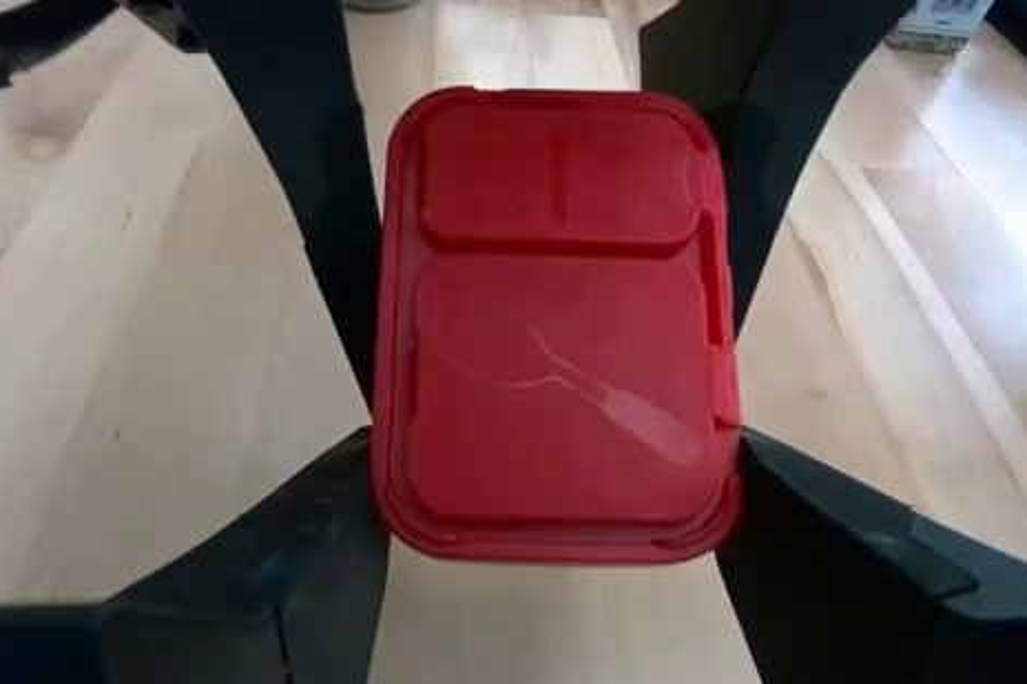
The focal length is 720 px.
Question: Quick one: is the lid at x=556, y=311 under 2 cm wide?
Answer: No.

Question: From this vantage point, how far off is the lid at x=556, y=311? Report lengths in centimeters.
Answer: 8.9 cm.

